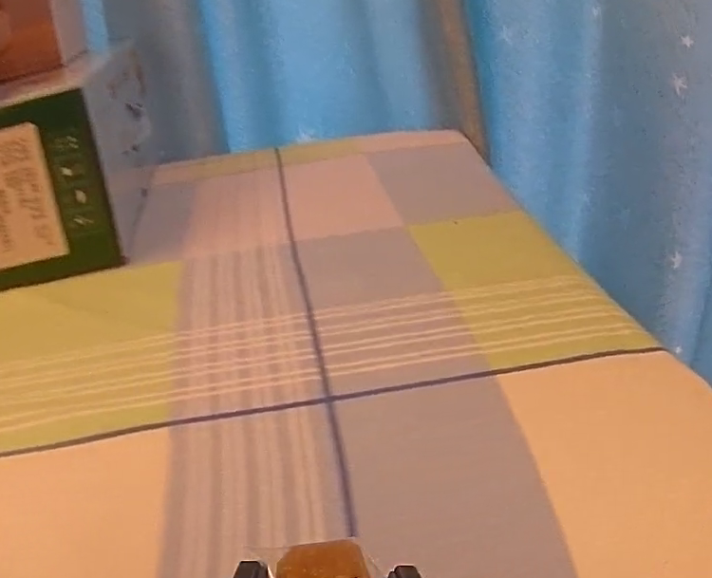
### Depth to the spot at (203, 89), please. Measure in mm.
687mm

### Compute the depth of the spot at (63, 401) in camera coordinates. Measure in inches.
13.1in

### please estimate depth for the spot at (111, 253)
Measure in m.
0.457m

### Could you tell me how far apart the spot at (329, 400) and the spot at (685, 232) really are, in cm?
54.3cm

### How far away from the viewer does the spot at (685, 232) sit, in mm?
702mm

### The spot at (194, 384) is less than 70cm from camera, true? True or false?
true

